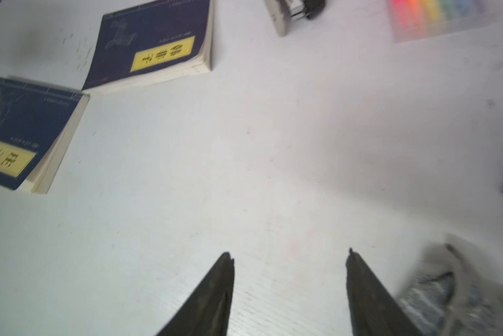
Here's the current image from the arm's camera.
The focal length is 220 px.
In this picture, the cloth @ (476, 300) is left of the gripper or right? right
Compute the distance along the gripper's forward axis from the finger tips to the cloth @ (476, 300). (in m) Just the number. 0.033
